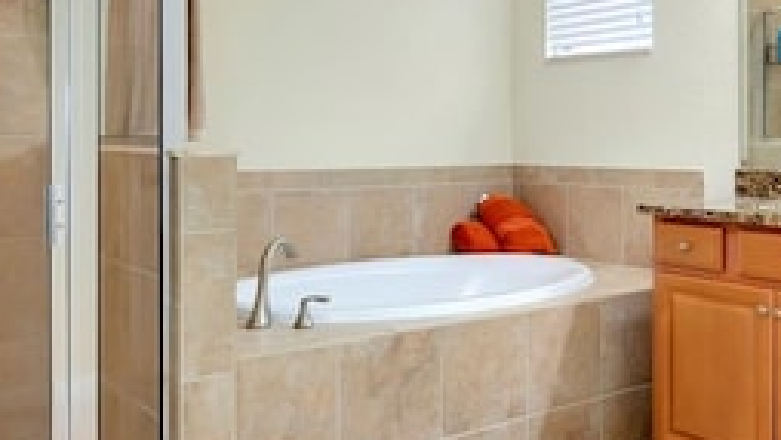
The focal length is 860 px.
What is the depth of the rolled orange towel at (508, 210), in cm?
369.9
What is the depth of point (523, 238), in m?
3.611
